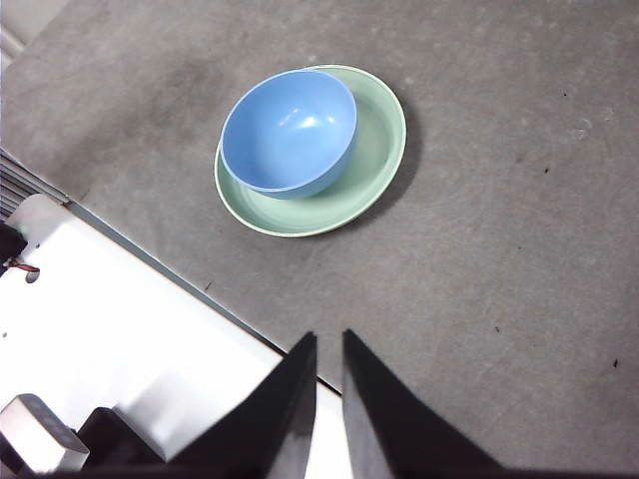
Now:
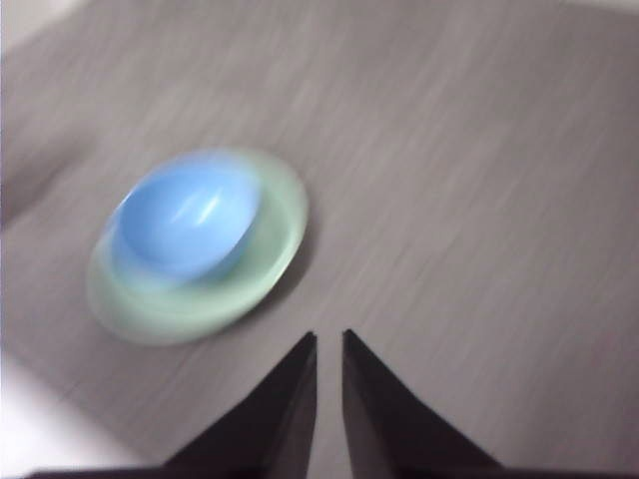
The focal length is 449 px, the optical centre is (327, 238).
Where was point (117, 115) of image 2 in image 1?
[211, 23]
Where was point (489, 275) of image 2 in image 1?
[621, 186]
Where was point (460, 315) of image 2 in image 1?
[583, 231]
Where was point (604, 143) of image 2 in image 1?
out of view
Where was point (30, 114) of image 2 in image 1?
[130, 29]
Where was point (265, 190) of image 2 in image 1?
[364, 97]
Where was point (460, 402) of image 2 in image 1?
[577, 322]
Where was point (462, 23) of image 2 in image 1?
out of view
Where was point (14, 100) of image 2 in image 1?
[114, 15]
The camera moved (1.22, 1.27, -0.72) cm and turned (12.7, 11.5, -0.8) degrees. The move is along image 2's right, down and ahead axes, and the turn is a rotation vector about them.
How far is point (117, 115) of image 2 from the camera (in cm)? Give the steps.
In image 1: (211, 23)
Lens distortion: small
With the camera's turn undone = (211, 23) rotated by (-12.7, -11.5, 0.8) degrees = (124, 123)
Parallax in y = 123 - 115 = 8 px, too small to triangulate
Depth by eye ~ 61.3 cm
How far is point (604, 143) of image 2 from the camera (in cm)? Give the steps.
In image 1: out of view, so can't triangulate
Depth by eye ~ 49.8 cm
